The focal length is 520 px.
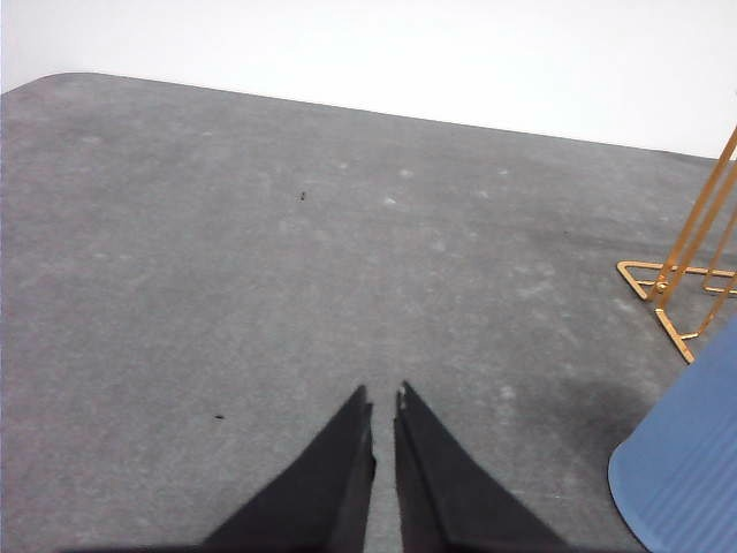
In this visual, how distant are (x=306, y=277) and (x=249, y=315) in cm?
5.6

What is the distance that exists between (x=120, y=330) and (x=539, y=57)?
0.591m

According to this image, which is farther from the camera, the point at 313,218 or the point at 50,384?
the point at 313,218

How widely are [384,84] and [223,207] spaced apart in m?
0.353

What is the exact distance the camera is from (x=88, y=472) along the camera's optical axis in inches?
8.51

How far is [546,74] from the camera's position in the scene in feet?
2.210

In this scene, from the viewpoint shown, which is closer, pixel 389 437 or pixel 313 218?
pixel 389 437

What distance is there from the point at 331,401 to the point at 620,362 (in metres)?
0.183

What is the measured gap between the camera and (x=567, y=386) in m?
0.301

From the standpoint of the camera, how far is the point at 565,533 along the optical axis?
22.5 cm

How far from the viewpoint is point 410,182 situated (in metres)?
0.518

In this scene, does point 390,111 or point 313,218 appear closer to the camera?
point 313,218

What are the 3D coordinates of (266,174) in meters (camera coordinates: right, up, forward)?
(-0.109, 0.094, 0.488)

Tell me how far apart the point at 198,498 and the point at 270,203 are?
273mm

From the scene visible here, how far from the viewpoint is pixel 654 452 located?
8.97 inches

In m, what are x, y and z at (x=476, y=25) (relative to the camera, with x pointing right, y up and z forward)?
(0.113, 0.306, 0.644)

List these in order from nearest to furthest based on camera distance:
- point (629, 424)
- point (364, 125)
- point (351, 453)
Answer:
point (351, 453)
point (629, 424)
point (364, 125)

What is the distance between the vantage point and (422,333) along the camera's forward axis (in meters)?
0.322

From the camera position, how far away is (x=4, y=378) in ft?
0.820

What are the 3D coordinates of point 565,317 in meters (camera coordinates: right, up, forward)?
(0.125, -0.028, 0.359)

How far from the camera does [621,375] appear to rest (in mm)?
316

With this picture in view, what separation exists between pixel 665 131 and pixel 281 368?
2.165 ft

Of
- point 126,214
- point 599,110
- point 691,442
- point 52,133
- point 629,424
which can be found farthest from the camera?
point 599,110
